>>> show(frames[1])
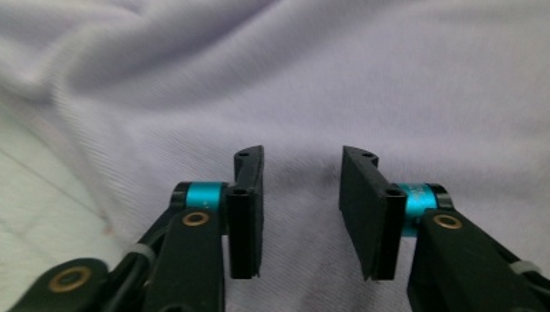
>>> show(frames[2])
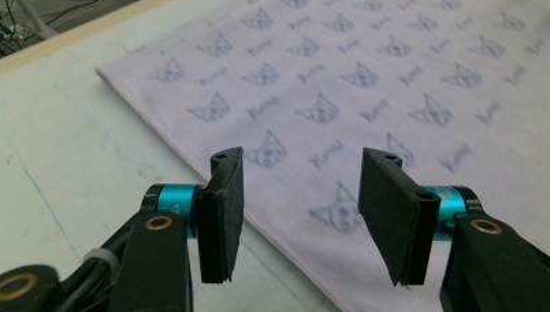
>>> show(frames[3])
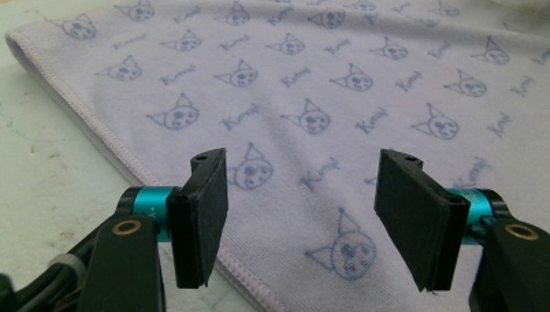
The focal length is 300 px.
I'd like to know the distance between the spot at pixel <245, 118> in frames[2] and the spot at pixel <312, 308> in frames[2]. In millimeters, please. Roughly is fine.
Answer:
I'd say 137 mm.
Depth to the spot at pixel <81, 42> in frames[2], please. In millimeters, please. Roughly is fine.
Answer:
Close to 305 mm.
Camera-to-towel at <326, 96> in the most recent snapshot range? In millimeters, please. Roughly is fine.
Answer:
Looks like 206 mm.
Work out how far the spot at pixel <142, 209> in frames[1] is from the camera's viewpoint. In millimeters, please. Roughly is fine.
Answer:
It's roughly 114 mm from the lens.
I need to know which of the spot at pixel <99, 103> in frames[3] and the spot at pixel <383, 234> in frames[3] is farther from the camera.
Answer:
The spot at pixel <99, 103> in frames[3] is more distant.
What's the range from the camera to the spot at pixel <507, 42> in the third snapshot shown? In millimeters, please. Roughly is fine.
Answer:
Depth: 265 mm.
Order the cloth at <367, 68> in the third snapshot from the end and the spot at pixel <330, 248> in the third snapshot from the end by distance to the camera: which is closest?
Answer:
The spot at pixel <330, 248> in the third snapshot from the end, by the look of it.
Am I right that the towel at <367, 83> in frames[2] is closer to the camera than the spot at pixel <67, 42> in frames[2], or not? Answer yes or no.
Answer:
Yes
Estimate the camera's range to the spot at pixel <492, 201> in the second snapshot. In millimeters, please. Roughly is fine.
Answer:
The depth is 176 mm.
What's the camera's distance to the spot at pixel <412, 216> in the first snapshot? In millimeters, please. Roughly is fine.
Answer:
That's 77 mm.
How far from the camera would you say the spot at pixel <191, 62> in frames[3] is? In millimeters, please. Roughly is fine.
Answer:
Looks like 225 mm.
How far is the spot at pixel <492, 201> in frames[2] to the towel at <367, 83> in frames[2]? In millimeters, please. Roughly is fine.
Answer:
About 124 mm, straight-line.
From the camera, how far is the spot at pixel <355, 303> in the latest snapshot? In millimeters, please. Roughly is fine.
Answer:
I'd estimate 125 mm.
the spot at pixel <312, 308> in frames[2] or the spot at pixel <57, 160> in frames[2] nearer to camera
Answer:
The nearer one is the spot at pixel <312, 308> in frames[2].
